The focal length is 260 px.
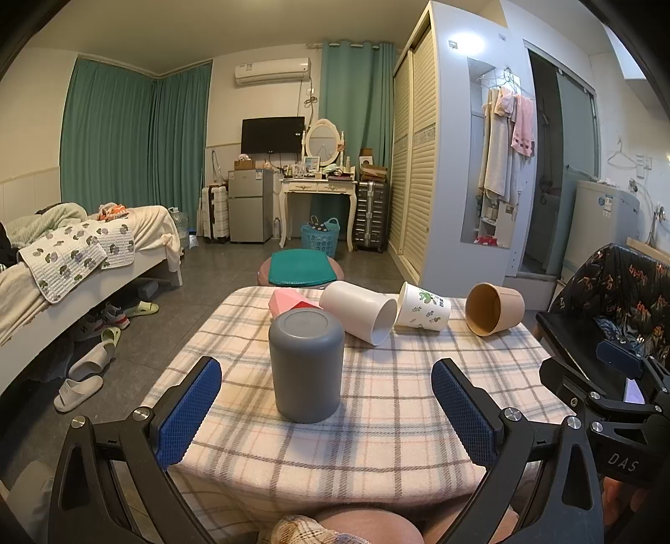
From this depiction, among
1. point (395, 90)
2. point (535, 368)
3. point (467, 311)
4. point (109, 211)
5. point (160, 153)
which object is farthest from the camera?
point (160, 153)

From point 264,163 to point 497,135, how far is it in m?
2.419

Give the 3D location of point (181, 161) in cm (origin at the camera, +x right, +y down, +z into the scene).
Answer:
(-194.1, -169.3, 279.7)

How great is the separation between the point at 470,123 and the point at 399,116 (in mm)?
1321

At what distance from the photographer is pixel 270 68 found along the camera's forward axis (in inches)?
82.57

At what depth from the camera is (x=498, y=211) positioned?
127.9cm

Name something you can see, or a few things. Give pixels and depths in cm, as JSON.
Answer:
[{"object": "matte grey plastic cup", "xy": [306, 365], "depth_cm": 20.9}, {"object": "plaid-clothed table", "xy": [377, 419], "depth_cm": 24.3}]

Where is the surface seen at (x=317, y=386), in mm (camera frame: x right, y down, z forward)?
(-7, 90, 220)

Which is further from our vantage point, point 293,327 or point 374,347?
point 374,347

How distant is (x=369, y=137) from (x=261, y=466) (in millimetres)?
2997

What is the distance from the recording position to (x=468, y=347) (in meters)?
0.353

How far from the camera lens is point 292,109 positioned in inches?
95.65

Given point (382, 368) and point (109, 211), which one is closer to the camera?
point (382, 368)

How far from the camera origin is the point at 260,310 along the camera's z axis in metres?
0.444

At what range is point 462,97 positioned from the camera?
100.2cm

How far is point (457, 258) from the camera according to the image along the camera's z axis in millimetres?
1409

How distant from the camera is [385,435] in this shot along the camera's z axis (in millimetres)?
221

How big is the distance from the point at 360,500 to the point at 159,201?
13.174 feet
